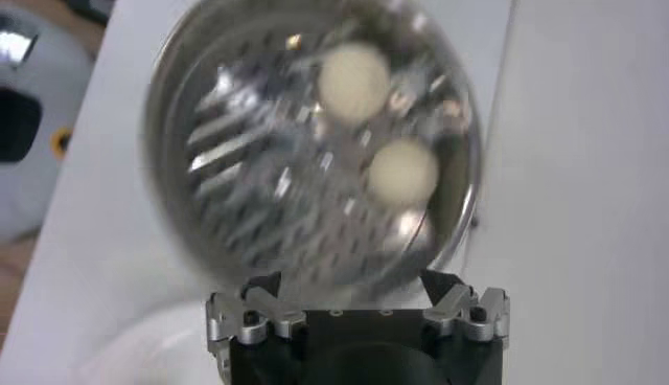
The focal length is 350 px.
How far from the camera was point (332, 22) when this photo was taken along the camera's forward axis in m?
0.354

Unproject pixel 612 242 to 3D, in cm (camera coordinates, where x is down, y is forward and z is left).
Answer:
(7.2, 56.8, -45.8)

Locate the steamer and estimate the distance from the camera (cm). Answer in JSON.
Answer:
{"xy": [187, 136], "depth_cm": 31.6}

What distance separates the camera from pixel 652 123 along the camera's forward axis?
0.570 metres

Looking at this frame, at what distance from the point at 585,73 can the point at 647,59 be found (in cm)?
10.4

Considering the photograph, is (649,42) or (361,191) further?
(649,42)

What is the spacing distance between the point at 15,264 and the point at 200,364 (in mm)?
812

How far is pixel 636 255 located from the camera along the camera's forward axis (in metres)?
0.567

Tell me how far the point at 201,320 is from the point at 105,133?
0.262 m

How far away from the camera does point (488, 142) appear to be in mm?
601

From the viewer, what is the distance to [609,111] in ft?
1.864

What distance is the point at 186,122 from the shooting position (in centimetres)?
31.6

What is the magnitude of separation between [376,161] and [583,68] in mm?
469

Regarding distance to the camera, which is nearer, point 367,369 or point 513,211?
point 367,369

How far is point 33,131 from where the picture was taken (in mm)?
808

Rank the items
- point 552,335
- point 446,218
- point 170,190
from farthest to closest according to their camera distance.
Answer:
point 552,335
point 446,218
point 170,190

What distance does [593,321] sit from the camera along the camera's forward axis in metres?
0.561

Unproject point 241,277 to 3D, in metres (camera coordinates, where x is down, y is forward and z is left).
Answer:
(0.074, 0.324, 0.090)
